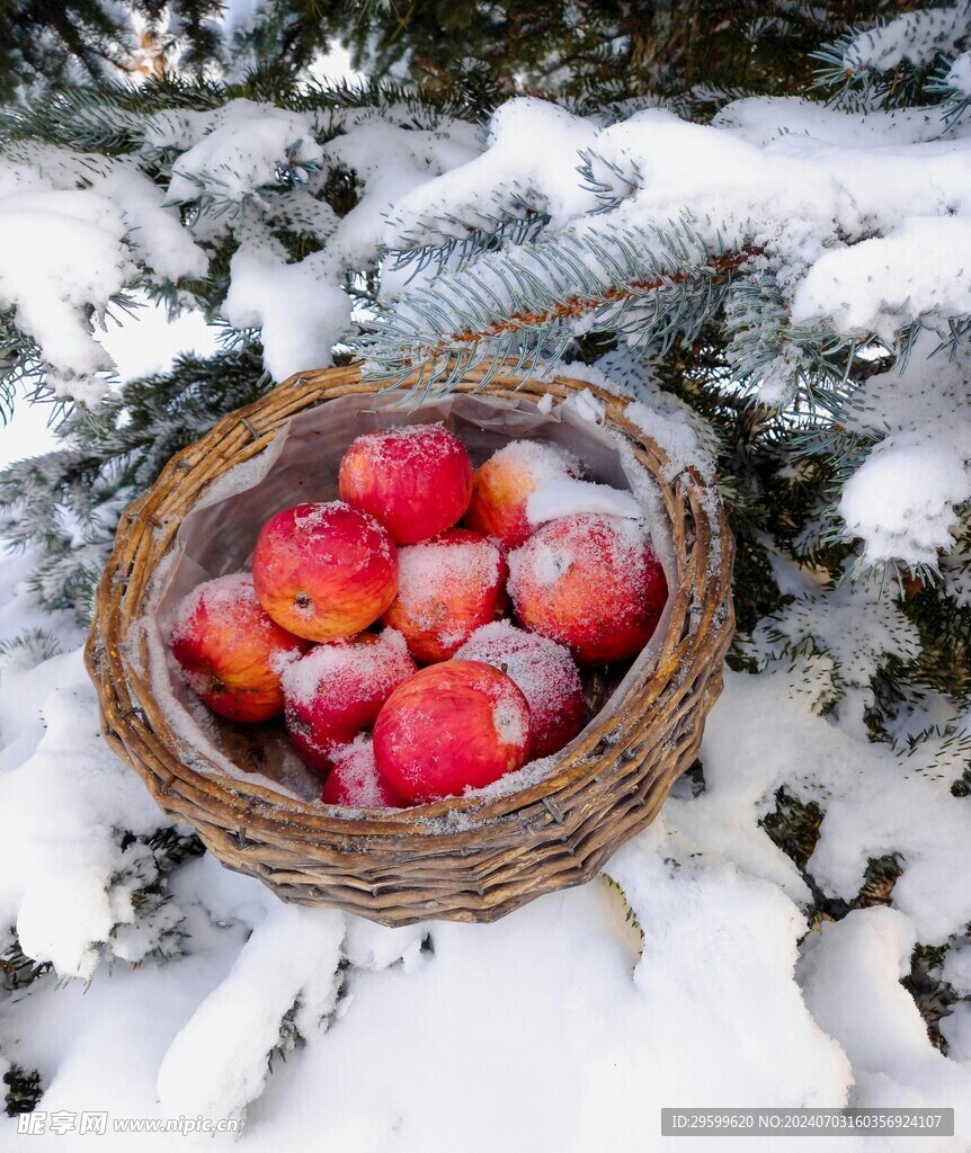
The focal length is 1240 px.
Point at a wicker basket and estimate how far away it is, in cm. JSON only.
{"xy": [450, 829], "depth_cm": 51.9}
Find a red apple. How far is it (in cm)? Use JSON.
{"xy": [451, 731], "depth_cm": 55.7}
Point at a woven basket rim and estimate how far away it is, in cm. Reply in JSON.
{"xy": [441, 812], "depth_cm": 52.4}
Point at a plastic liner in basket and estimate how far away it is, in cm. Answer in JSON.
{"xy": [318, 481], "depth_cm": 71.9}
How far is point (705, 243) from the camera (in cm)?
48.0
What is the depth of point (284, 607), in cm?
61.9
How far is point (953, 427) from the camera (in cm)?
50.7
